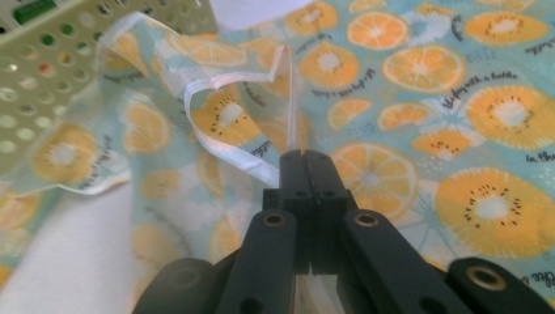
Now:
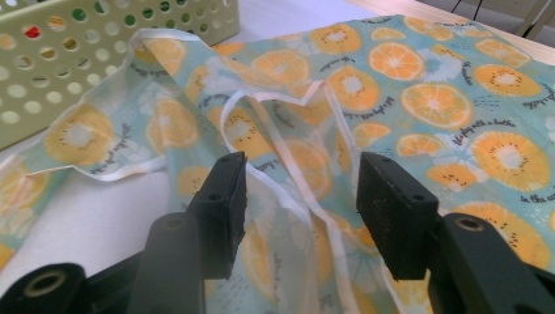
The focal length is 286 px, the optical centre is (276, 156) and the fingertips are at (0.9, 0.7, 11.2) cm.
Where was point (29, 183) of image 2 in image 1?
[19, 205]
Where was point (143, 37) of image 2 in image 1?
[107, 45]
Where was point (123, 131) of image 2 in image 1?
[106, 143]
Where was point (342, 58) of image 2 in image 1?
[318, 36]
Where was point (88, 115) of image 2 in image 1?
[70, 133]
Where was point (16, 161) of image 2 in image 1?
[2, 187]
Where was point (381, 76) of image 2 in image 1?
[361, 49]
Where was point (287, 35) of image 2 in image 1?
[261, 24]
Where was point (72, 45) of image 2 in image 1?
[49, 71]
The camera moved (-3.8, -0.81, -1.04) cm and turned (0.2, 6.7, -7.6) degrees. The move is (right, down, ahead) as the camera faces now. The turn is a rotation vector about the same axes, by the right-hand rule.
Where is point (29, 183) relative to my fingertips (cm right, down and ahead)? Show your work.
In image 1: (19, 205)
Lens distortion: small
With the camera's turn undone = (19, 205) rotated by (-0.2, -6.7, 7.6) degrees = (-54, 171)
Parallax in x = -54 - 29 = -83 px
Pixels from centre = -54 - 276 = -330 px
Depth = (focal length * move right - pixels from centre * move ahead) / parallax = (286 * (-3.8) - (-330) * (-1.04)) / (-83) = (-1086.8 - 343.2) / (-83) = -1430 / (-83) = 17.2 cm
Right of the camera ~ -15.1 cm
Down from the camera ~ 1.7 cm
Offset = (right, down, depth) - fingertips = (-15.1, 1.7, 17.2) - (0.9, 0.7, 11.2) = (-16.0, 1.0, 6.0) cm
Between the fingers? no
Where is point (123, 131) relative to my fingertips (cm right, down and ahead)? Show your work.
In image 1: (106, 143)
Lens distortion: small
With the camera's turn undone = (106, 143) rotated by (-0.2, -6.7, 7.6) degrees = (61, 116)
Parallax in x = 61 - 123 = -62 px
Pixels from centre = 61 - 276 = -215 px
Depth = (focal length * move right - pixels from centre * move ahead) / parallax = (286 * (-3.8) - (-215) * (-1.04)) / (-62) = (-1086.8 - 223.6) / (-62) = -1310.4 / (-62) = 21.1 cm
Right of the camera = (x - centre x) * depth / focal length = (123 - 276) * 21.1 / 286 = -11.3 cm
Down from the camera = (y - centre y) * depth / focal length = (131 - 156) * 21.1 / 286 = -1.8 cm
Offset = (right, down, depth) - fingertips = (-11.3, -1.8, 21.1) - (0.9, 0.7, 11.2) = (-12.2, -2.5, 9.9) cm
Between the fingers? no
